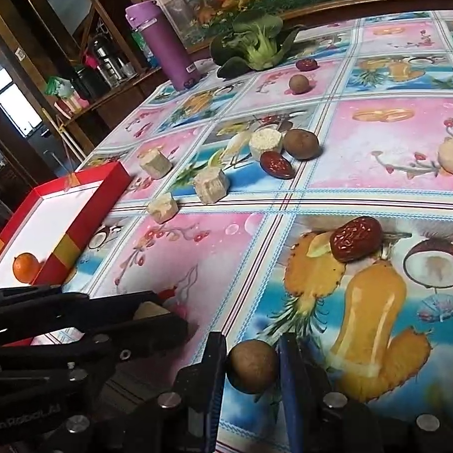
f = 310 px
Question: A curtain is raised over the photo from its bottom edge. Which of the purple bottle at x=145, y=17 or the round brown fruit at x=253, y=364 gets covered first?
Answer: The round brown fruit

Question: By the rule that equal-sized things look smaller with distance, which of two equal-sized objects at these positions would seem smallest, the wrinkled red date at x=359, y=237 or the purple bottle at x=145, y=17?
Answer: The purple bottle

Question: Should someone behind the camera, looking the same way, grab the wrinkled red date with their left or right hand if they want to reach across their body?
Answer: Left

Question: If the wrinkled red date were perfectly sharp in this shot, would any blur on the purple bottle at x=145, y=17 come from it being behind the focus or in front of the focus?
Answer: Behind the focus

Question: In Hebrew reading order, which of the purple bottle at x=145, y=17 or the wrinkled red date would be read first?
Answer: The wrinkled red date

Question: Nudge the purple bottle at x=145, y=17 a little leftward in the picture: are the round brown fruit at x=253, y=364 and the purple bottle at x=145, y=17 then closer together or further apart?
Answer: Further apart

